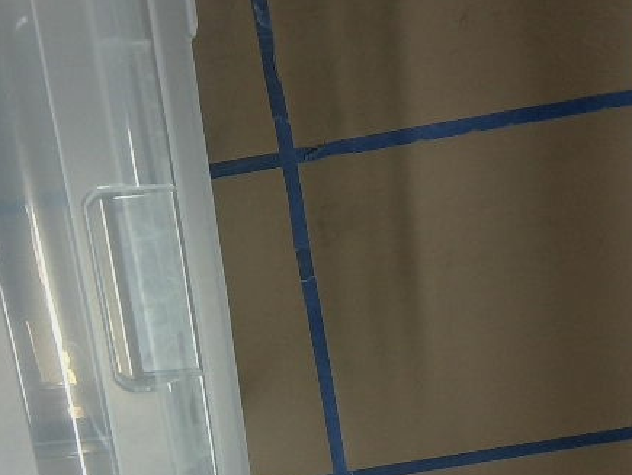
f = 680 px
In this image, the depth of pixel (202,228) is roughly 27 cm.
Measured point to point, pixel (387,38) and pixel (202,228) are 22 cm apart.
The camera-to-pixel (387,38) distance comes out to 43 cm.
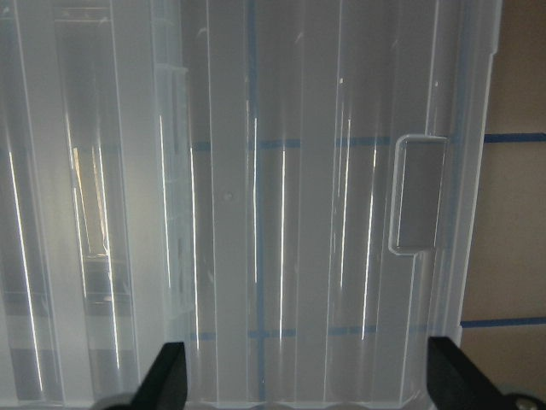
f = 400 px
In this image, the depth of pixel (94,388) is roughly 49 cm.
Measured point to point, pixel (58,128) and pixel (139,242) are 15 cm apart.
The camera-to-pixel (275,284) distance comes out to 49 cm.
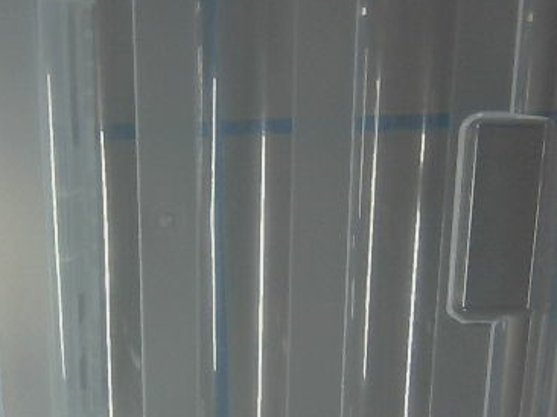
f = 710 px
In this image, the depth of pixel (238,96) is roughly 45 cm.
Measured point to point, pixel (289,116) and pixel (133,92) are 10 cm apart.
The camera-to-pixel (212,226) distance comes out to 47 cm.
